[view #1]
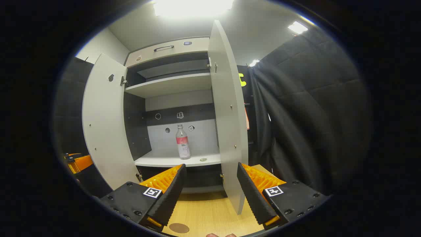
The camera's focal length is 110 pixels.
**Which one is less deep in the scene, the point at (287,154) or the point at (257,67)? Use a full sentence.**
Of the point at (257,67) and the point at (287,154), the one nearer the lens is the point at (287,154).

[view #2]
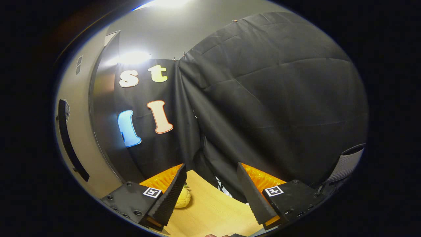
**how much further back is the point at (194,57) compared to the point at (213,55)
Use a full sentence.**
Subtracting the depth of the point at (213,55) from that of the point at (194,57) gives 6.1 inches.

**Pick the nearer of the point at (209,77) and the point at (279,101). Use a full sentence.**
For the point at (209,77) versus the point at (279,101), closer to the camera is the point at (279,101).

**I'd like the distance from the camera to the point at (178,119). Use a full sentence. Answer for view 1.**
The distance from the camera to the point at (178,119) is 29.8 inches.

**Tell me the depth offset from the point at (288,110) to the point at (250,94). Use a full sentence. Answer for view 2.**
The difference in camera distance, the point at (250,94) minus the point at (288,110), is 5.7 inches.

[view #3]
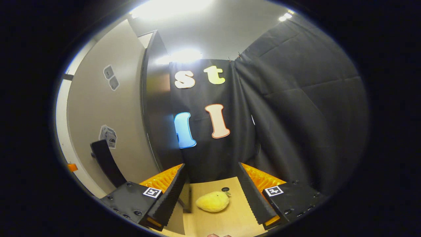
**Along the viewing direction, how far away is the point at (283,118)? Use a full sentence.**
The point at (283,118) lies at roughly 21.9 inches from the camera.

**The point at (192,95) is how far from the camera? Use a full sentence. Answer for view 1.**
Looking through the camera, the point at (192,95) is about 29.3 inches away.

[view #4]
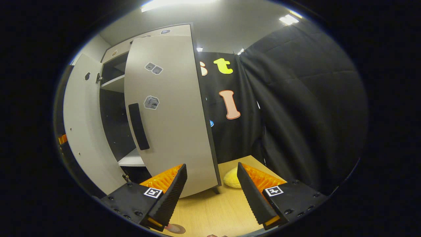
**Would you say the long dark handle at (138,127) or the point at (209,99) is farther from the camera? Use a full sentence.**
Of the two, the long dark handle at (138,127) and the point at (209,99), the farther is the point at (209,99).

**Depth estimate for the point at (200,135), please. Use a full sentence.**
By my estimate, the point at (200,135) is 13.7 inches from the camera.

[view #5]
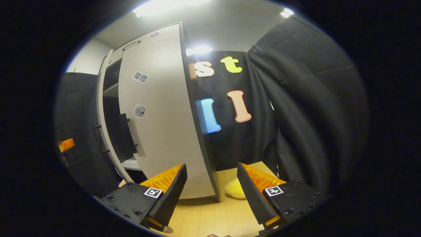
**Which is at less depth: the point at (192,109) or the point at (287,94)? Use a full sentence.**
Of the point at (192,109) and the point at (287,94), the lower depth value goes to the point at (192,109).

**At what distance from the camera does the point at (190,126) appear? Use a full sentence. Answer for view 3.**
The distance between the lens and the point at (190,126) is 30.1 inches.

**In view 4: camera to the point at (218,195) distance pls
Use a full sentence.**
Seen from the camera, the point at (218,195) lies at a depth of 17.7 inches.

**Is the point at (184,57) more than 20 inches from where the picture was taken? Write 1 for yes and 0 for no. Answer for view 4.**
0

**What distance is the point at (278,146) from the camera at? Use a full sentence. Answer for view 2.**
The camera sees the point at (278,146) at a depth of 18.9 inches.

